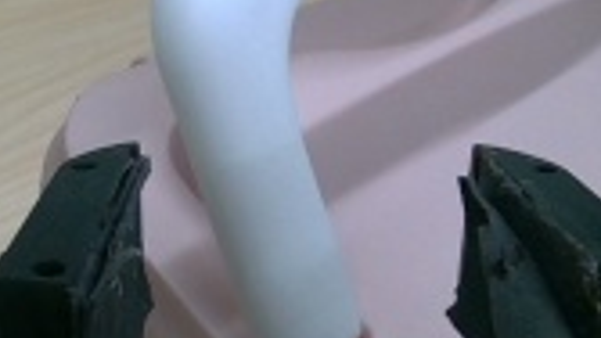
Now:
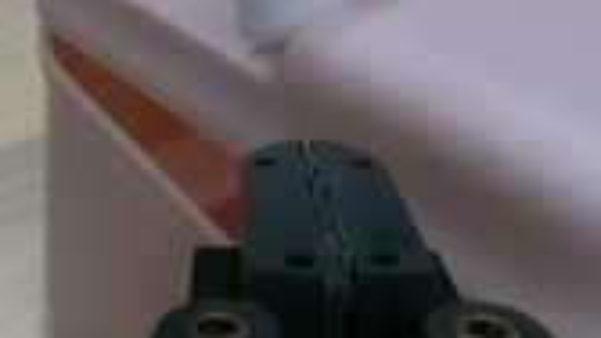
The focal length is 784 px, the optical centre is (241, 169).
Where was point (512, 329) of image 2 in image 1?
on the gripper
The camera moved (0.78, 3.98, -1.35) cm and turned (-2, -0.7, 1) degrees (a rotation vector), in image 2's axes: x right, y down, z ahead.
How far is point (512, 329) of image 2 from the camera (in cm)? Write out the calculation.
Match in image 1: it moves with the camera, so can't triangulate
Estimated depth ≈ 7.4 cm
